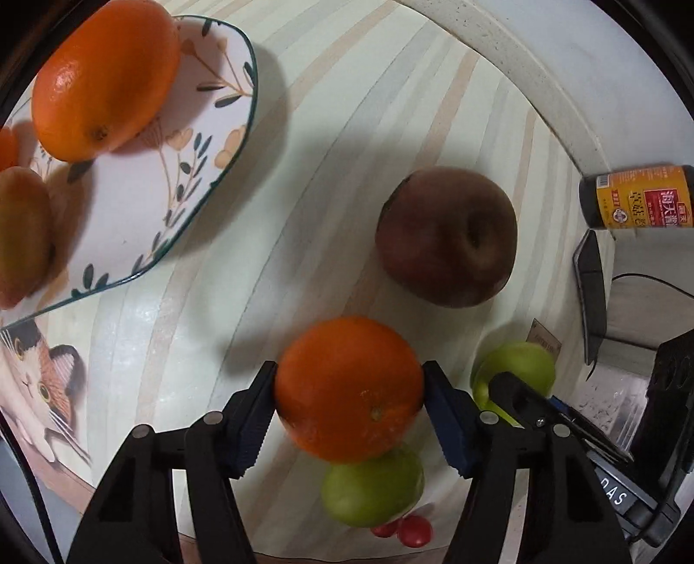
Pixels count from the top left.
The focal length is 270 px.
Seen from the camera, the surface at column 469, row 251 lies at a depth of 3.5 in.
Between the surface at column 544, row 322 and the surface at column 474, row 344, the one lying at greater depth is the surface at column 544, row 322.
In the depth comparison of the surface at column 248, row 329 and the surface at column 440, row 341, the closer one is the surface at column 248, row 329.
The camera sees the surface at column 539, row 263 at a depth of 7.0 in.
The surface at column 376, row 302 lies at roughly 5.4 in from the camera.
